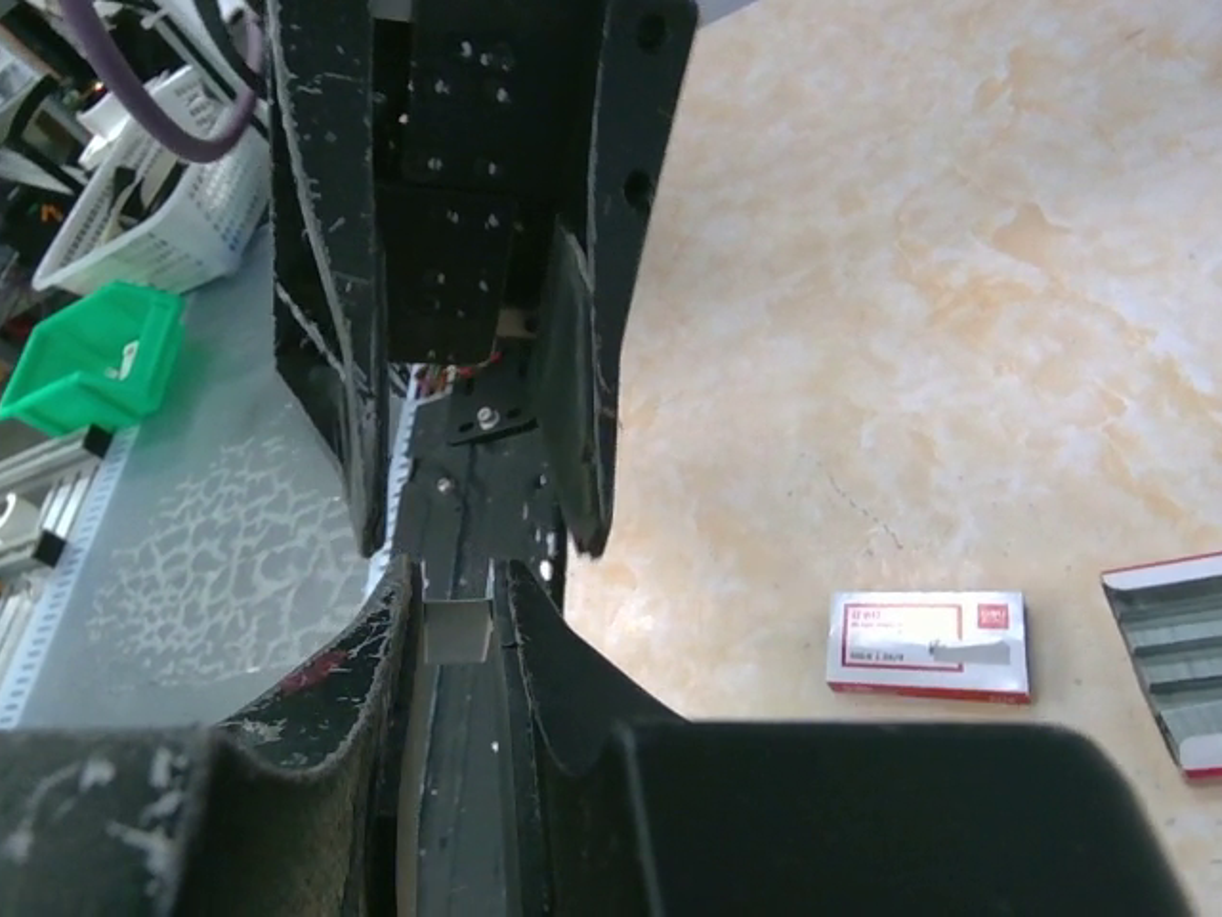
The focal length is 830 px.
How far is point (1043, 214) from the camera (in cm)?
39.4
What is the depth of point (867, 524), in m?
0.360
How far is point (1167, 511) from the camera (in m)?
0.300
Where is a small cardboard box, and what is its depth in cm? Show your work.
Pixel: (921, 644)
Edges: (928, 593), (928, 696)
Size in the image = 696 − 593 = 103 px
Physical size ≈ 4.0 cm
Distance = focal length × physical size / size in the image = 830 × 4.0 / 103 = 32.2 cm
